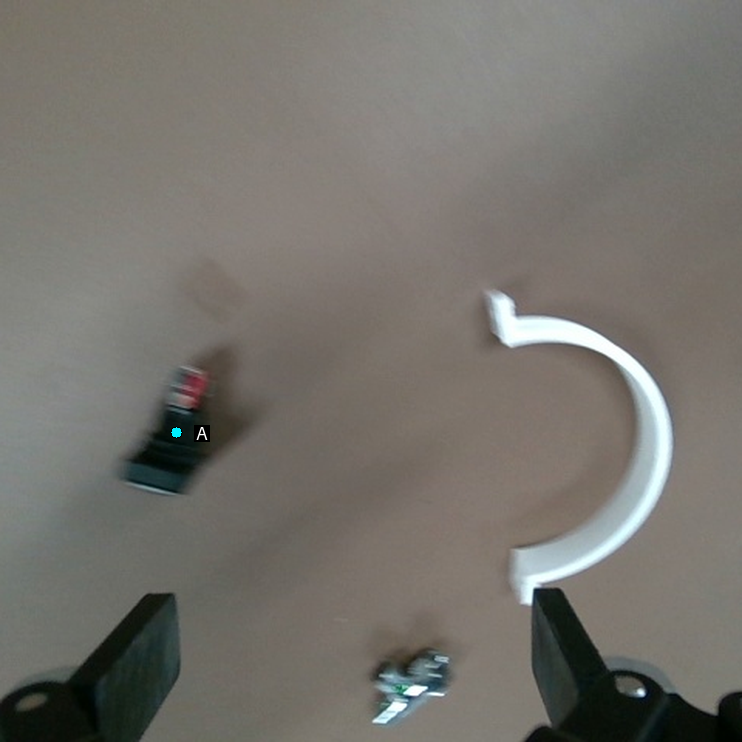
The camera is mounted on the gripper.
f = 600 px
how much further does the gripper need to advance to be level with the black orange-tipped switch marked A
0.145 metres
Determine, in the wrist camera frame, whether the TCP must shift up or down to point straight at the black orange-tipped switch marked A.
up
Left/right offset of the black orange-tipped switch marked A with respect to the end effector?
left: 0.102 metres
